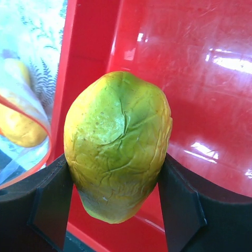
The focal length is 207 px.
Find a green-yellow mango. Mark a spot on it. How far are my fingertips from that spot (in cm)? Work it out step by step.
Where the fingertips would meet: pixel (116, 154), depth ≈ 14.9 cm
Green-yellow mango: pixel (117, 144), depth ≈ 9.6 cm
Forward = object depth - fingertip depth = 9.6 - 14.9 = -5.3 cm
Right of the fingertips ≈ 0.1 cm
Down from the fingertips ≈ -1.2 cm
Straight-line distance = √(forward² + right² + down²) = √((-5.3)² + 0.1² + (-1.2)²) = 5.4 cm
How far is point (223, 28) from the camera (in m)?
0.213
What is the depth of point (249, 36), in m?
0.203
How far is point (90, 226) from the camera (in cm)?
27.0
